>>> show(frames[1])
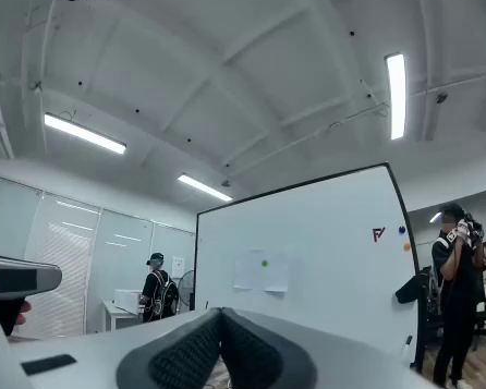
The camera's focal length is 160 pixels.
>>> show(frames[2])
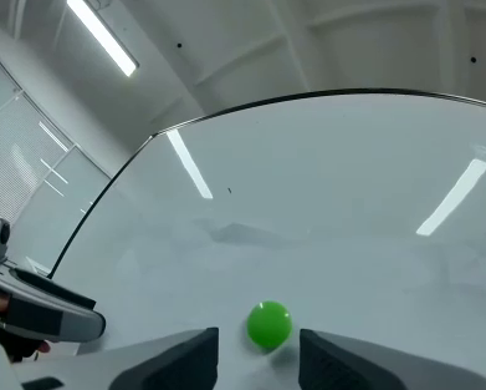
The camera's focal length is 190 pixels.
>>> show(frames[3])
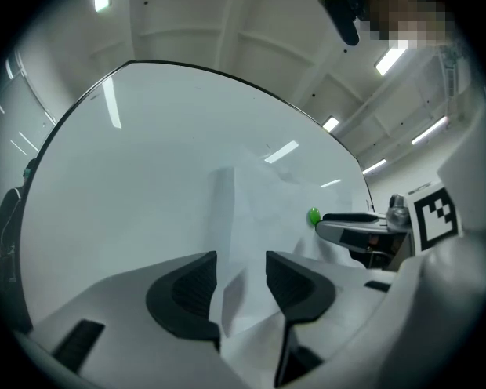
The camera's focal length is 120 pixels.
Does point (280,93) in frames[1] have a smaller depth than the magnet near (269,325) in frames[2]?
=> no
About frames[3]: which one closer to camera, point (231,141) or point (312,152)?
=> point (231,141)
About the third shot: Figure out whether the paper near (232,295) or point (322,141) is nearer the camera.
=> the paper near (232,295)
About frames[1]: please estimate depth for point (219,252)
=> 0.99 meters
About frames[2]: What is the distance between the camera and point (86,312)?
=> 0.13 meters
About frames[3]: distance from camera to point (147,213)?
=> 0.10 meters
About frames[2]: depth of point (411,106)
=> 0.22 meters
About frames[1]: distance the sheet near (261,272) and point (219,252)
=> 0.32 meters
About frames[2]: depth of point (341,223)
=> 0.13 meters
